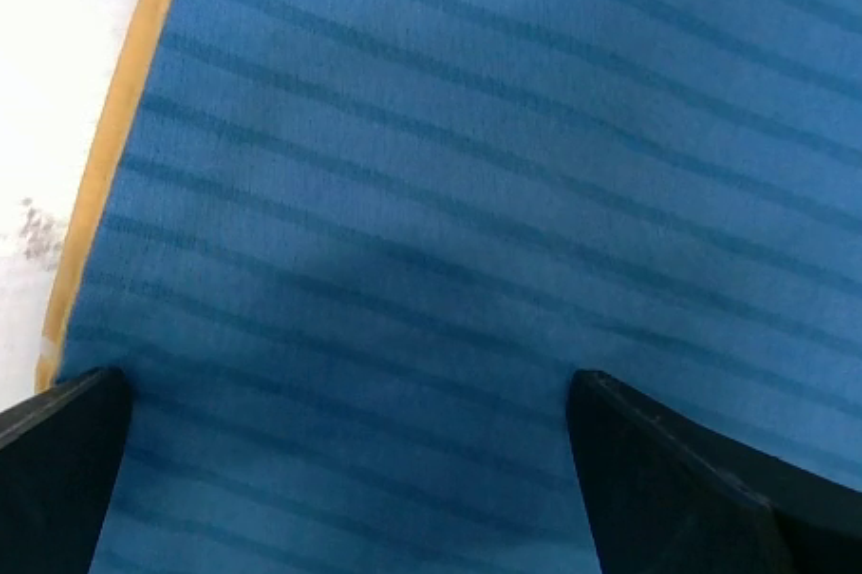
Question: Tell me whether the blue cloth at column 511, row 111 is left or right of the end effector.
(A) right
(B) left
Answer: (A)

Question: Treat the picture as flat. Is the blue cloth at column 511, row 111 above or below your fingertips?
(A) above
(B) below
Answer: (A)

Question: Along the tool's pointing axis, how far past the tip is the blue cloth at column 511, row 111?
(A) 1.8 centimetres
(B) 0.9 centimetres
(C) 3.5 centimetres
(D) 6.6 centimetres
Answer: (C)

